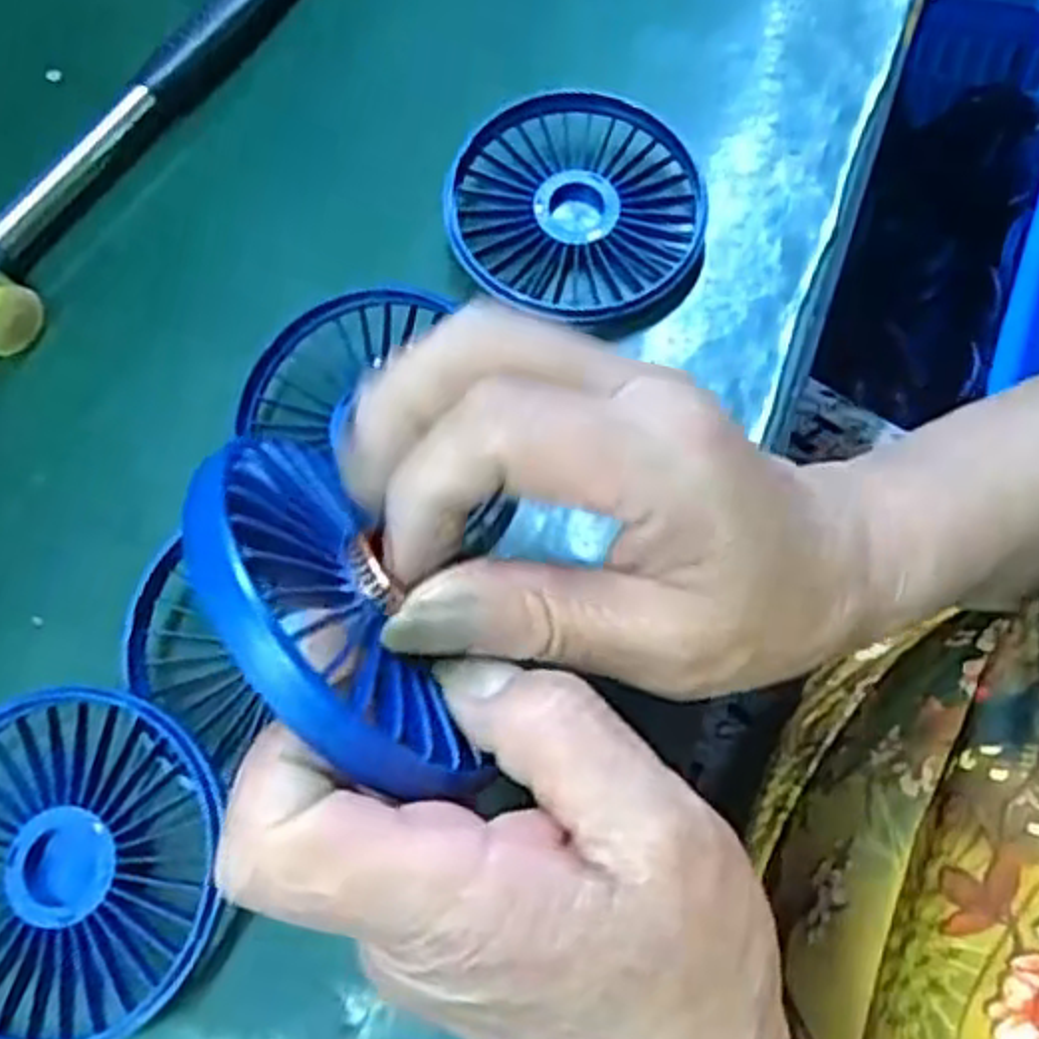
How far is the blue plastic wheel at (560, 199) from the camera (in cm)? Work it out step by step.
Endpoints: (443, 214), (708, 214)
True size ≈ 9.0 cm
Size in pixels = 708 - 443 = 265 px
Focal length ≈ 1110 px
Distance from the camera = focal length × true size / size in pixels = 1110 × 9.0 / 265 = 37.7 cm
